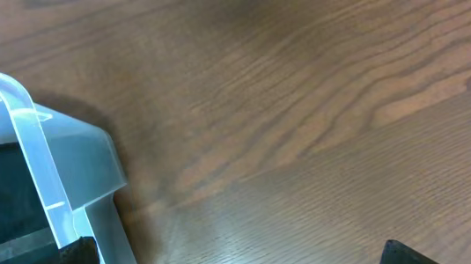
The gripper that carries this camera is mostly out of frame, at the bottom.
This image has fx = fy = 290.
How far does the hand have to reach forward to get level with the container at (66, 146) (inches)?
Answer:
3.9 in
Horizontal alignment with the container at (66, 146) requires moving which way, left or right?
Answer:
left
